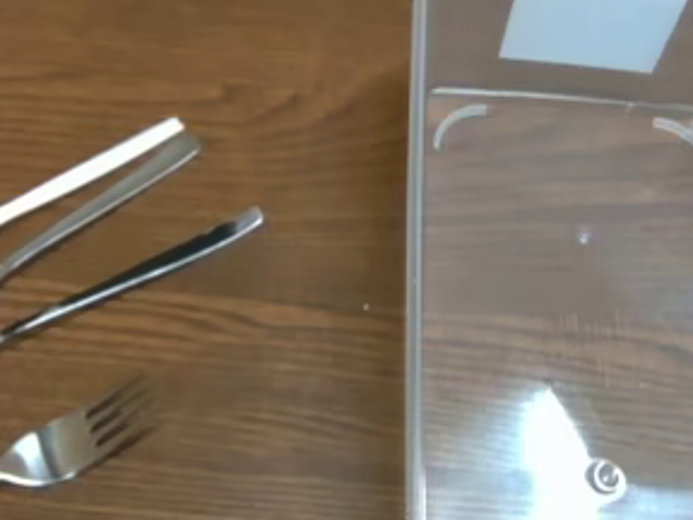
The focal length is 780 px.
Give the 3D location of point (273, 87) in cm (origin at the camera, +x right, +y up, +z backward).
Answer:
(-3.7, 8.8, -41.6)

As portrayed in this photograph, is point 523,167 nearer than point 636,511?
No

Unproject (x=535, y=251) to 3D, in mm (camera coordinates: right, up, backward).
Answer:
(91, 4, -369)

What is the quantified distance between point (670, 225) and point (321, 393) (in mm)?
192

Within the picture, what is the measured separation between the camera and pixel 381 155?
39.5cm

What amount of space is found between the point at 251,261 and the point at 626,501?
0.20m

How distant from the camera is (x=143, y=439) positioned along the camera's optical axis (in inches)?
12.63

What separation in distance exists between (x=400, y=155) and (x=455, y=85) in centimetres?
5.1

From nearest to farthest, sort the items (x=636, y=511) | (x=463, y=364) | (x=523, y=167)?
(x=636, y=511) → (x=463, y=364) → (x=523, y=167)

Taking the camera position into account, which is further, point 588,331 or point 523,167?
point 523,167

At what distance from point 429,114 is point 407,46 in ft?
0.16

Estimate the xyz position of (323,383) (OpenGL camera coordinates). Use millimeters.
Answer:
(-9, -53, -334)

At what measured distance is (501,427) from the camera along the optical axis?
32.5 centimetres

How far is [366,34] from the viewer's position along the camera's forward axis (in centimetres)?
43.7

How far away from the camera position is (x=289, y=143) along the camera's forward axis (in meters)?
0.40

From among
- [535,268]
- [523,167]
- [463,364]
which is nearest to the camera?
[463,364]

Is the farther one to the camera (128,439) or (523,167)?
(523,167)

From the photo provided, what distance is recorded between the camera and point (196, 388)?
332 millimetres

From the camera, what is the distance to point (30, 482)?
1.015 ft

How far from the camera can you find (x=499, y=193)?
38.5cm

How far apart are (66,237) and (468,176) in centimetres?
19.1

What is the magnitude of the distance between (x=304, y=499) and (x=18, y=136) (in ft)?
0.75

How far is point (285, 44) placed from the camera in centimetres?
43.1
